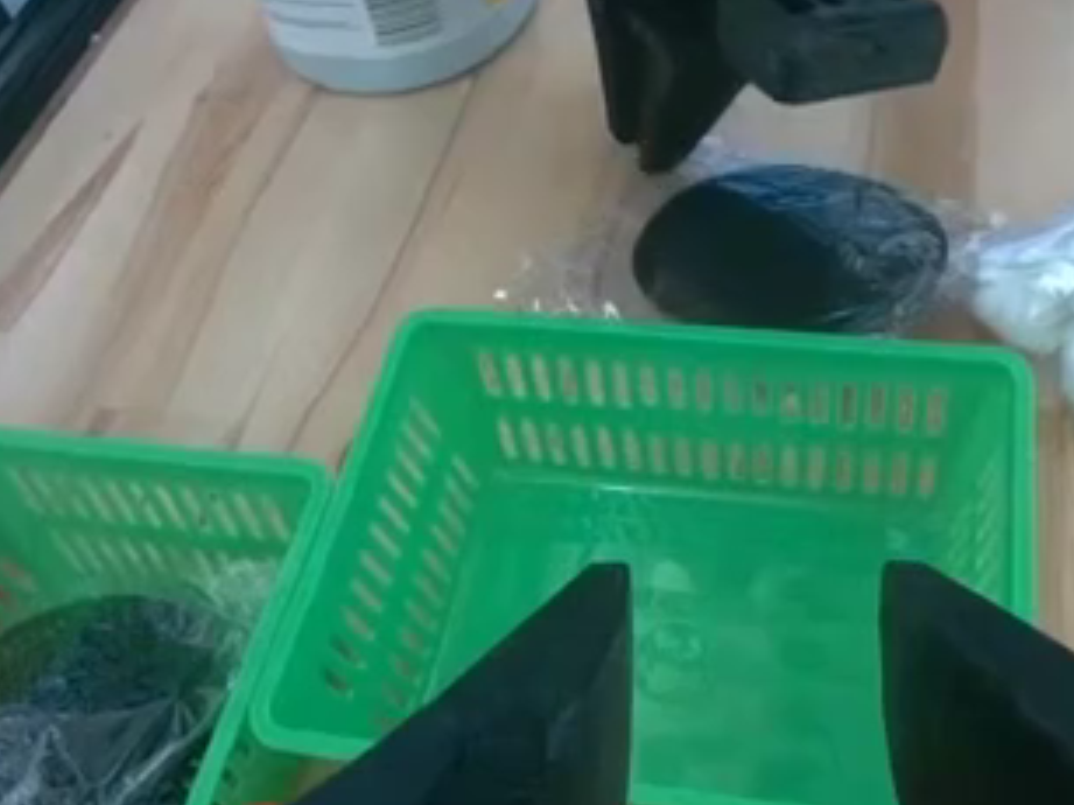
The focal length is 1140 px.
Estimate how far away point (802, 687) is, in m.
0.275
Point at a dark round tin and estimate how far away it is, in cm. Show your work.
Location: (788, 246)
Edge pixels: (634, 248), (949, 248)
Size in pixels = 949 - 634 = 315 px
Actual size ≈ 9.7 cm
Distance from the camera = focal length × actual size / size in pixels = 1140 × 9.7 / 315 = 35.1 cm
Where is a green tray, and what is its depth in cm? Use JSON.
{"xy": [697, 607], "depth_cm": 29.1}
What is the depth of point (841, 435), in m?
0.285
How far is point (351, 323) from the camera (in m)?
0.362
